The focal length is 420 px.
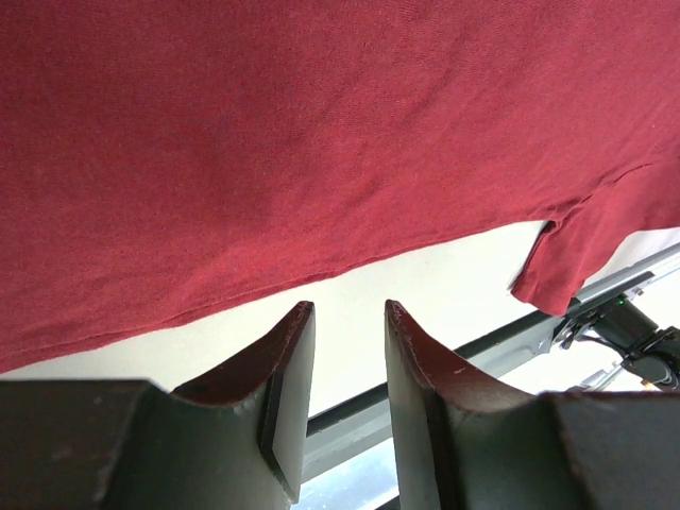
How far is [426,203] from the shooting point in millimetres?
212

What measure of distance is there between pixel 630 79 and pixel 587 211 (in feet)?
0.366

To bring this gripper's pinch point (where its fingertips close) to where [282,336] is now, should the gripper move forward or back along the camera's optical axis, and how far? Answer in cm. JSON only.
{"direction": "back", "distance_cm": 4.4}

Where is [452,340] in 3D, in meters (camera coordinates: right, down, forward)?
(0.101, 0.080, 0.391)

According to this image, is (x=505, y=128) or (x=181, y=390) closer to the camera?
(x=181, y=390)

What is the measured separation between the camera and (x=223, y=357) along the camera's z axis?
22.1 centimetres

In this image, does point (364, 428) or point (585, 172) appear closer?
point (585, 172)

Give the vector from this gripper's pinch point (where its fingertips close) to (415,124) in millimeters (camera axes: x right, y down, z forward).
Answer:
(28, -72, 19)

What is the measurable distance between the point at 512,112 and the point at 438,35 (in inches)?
2.71

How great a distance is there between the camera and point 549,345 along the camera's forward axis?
1.946ft

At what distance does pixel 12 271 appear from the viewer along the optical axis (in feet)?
0.410

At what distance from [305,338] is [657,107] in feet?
0.945

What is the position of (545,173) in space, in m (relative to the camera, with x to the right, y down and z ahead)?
(0.122, -0.050, 0.251)

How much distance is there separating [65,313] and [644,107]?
0.327 metres

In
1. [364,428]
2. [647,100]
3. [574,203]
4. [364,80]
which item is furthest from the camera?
[364,428]

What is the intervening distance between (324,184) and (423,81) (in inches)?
2.12

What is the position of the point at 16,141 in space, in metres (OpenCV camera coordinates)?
(-0.082, -0.028, 0.102)

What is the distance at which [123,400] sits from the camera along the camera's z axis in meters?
0.034

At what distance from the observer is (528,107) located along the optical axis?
199 millimetres

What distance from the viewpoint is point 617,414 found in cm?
3.2

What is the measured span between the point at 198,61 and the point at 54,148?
0.144ft

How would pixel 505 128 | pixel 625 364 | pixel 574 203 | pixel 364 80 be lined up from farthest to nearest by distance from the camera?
1. pixel 625 364
2. pixel 574 203
3. pixel 505 128
4. pixel 364 80

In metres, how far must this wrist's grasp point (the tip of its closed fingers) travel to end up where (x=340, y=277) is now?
0.075

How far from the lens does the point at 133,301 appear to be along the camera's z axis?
6.15 inches

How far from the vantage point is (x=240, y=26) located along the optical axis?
111 millimetres

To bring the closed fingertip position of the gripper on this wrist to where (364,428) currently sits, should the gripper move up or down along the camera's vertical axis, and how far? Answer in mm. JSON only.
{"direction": "down", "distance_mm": 161}

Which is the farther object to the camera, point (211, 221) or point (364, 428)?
point (364, 428)
